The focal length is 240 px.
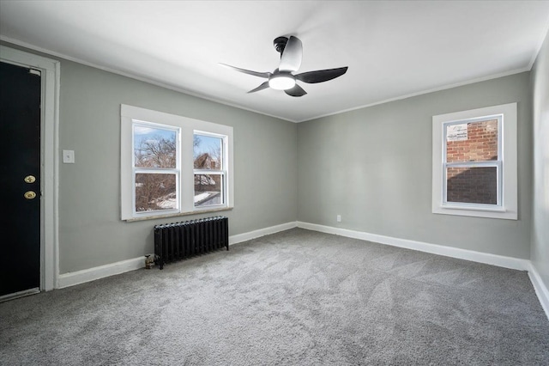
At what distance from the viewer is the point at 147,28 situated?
214 cm

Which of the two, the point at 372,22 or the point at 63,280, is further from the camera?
the point at 63,280

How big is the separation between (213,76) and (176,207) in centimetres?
195

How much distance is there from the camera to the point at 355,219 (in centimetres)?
461

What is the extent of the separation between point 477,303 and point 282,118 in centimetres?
433

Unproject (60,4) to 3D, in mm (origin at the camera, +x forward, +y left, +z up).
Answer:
(1850, 1661, 1381)

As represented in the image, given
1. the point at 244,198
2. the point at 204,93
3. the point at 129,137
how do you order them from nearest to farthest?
the point at 129,137
the point at 204,93
the point at 244,198

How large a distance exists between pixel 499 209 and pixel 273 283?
3.10m

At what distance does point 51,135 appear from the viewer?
99.2 inches

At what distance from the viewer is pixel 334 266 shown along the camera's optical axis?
3164 mm

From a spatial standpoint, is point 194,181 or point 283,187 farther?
point 283,187

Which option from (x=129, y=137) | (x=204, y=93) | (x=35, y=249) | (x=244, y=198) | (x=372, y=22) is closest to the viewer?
(x=372, y=22)

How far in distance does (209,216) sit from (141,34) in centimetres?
262

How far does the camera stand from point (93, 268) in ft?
9.16

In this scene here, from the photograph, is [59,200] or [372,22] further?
[59,200]

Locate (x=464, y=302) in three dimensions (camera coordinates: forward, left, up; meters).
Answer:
(2.24, -1.79, -1.13)

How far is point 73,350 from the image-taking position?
164 centimetres

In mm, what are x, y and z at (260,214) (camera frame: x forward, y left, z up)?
(4816, 286, -633)

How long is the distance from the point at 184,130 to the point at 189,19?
182cm

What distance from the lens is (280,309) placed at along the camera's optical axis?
2.14 m

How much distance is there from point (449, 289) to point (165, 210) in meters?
3.64

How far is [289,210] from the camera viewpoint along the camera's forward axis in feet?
17.9

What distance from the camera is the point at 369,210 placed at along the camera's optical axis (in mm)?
4422
